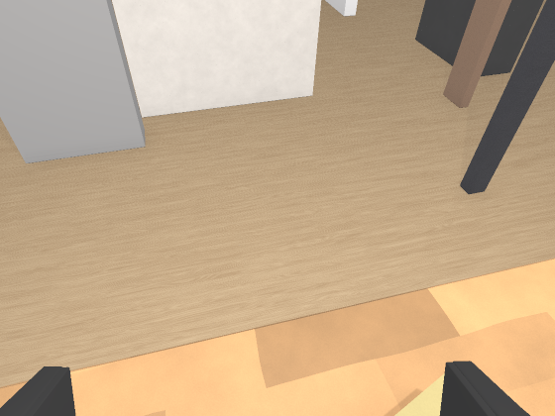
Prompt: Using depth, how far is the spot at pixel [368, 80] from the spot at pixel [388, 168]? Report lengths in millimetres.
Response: ~784 millimetres

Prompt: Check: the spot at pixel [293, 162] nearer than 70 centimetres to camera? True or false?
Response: false

